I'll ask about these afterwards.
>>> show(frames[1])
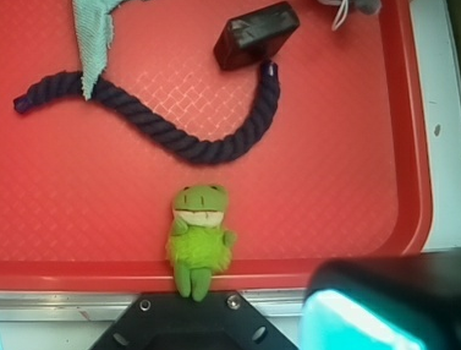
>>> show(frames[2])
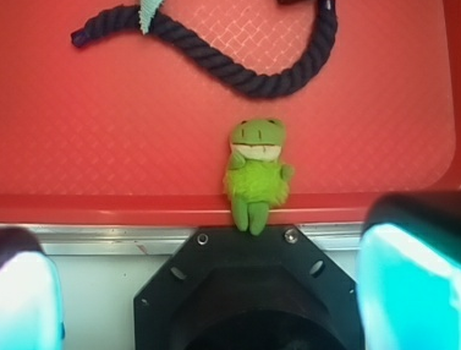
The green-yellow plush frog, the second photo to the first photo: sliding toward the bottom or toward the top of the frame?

toward the bottom

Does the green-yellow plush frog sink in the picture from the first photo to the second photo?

no

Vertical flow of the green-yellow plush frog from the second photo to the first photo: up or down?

down

